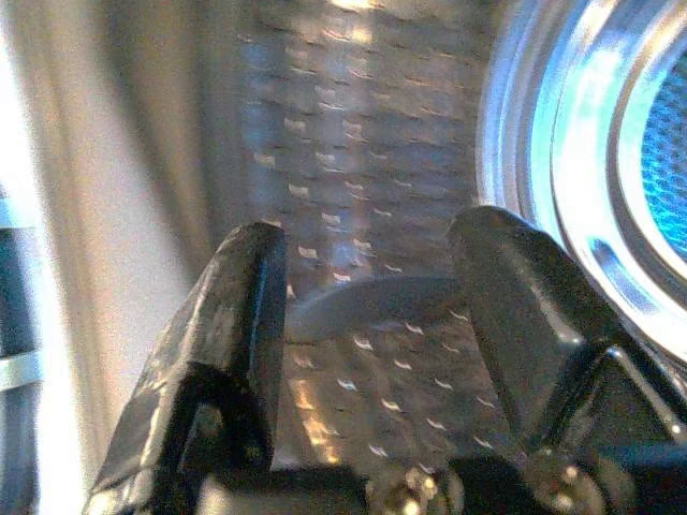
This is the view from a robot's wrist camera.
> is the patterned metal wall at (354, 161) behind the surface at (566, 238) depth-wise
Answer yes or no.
no
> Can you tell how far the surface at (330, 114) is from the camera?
41.7 cm
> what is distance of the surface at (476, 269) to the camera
8.3 cm
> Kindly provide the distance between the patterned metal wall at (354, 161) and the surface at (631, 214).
33.0 cm
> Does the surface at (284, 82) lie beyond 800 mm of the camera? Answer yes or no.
no
